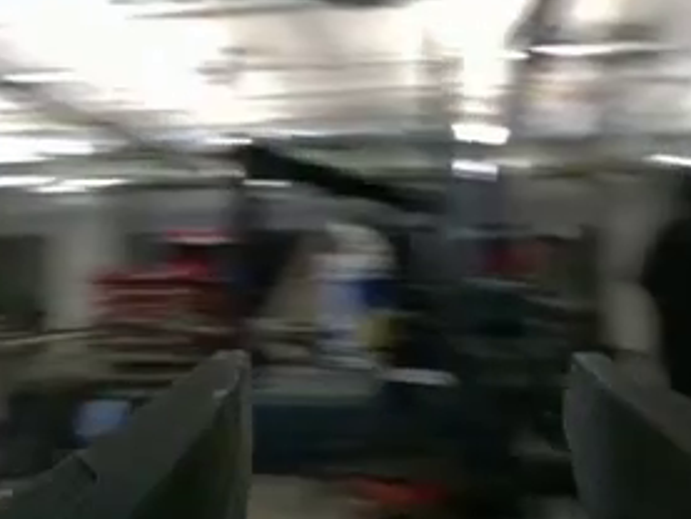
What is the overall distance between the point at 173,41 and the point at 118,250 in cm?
109.1

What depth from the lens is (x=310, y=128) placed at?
13.981ft

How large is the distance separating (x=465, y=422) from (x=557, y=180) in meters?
3.327

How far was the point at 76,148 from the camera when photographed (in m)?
4.205

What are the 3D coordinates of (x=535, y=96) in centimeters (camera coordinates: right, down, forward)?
(94.3, -81.4, 401.8)

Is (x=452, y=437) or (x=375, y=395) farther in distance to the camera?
(x=375, y=395)

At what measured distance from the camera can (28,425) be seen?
3.568 metres

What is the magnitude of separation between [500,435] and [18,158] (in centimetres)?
393.3

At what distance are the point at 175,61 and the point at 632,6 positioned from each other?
222.6 centimetres

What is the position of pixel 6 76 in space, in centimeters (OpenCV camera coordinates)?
(-174.9, -94.6, 413.0)

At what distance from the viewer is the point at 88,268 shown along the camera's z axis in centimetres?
407.7

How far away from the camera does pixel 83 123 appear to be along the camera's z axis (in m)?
4.221

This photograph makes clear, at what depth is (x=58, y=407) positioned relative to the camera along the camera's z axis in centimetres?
352.4

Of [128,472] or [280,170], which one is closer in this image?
[128,472]

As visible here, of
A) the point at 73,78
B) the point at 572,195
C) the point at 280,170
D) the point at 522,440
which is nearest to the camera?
the point at 522,440

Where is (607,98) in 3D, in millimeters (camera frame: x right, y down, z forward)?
(1267, -779, 3905)

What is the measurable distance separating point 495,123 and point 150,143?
5.946ft

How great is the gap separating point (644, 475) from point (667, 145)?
410.3 centimetres

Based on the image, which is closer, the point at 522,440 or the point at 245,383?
the point at 245,383

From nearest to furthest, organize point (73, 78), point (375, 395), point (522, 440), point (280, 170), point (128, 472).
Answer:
1. point (128, 472)
2. point (522, 440)
3. point (375, 395)
4. point (280, 170)
5. point (73, 78)

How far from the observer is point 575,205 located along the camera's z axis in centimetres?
382.8

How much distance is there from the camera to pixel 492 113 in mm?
4157

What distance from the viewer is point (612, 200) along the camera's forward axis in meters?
3.783
